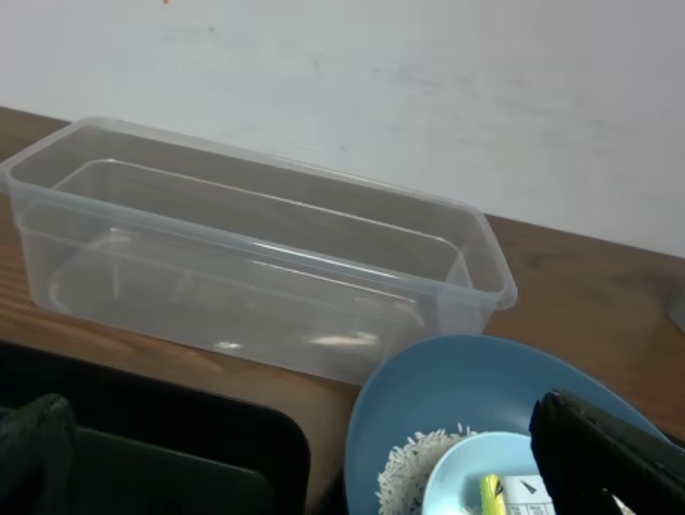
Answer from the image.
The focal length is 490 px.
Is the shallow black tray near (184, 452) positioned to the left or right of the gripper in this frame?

left

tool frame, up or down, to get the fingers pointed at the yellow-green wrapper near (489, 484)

down

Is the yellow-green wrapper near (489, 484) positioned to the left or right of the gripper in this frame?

right

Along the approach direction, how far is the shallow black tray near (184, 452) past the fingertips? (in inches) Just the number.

5

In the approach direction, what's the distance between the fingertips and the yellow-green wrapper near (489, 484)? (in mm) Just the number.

86

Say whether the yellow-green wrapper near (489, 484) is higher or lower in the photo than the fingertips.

lower

